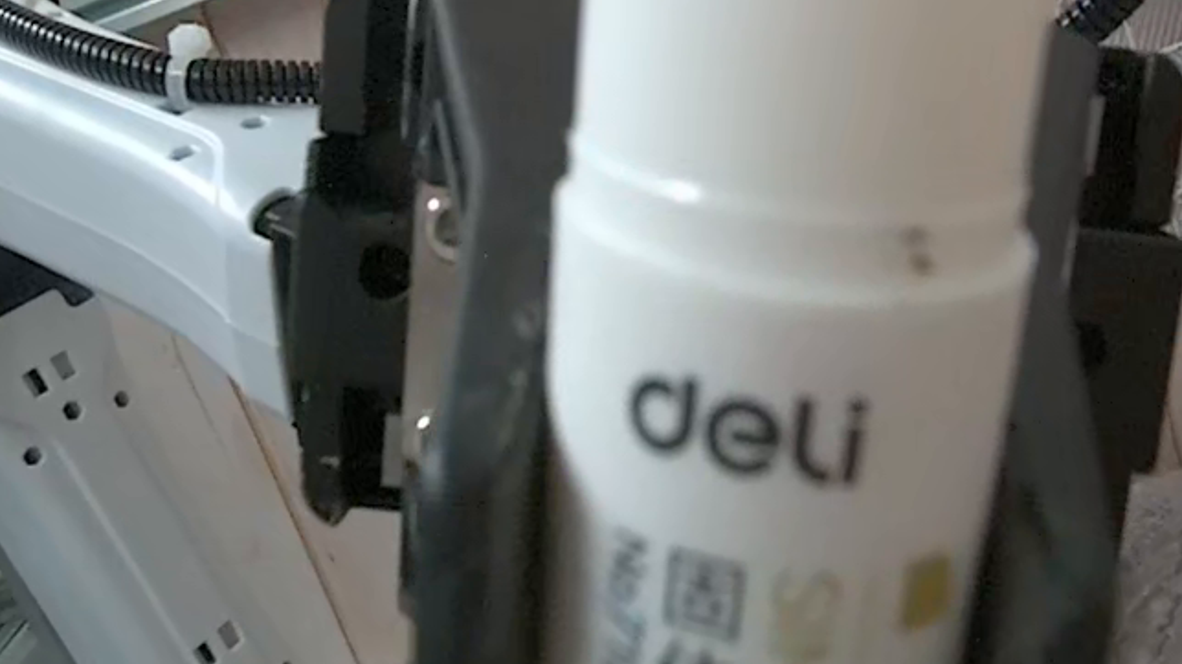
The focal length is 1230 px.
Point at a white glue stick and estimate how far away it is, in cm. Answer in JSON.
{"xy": [817, 6], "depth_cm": 5.2}
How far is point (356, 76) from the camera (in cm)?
14.5
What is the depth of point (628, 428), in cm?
5.8
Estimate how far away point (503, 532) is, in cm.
6.0
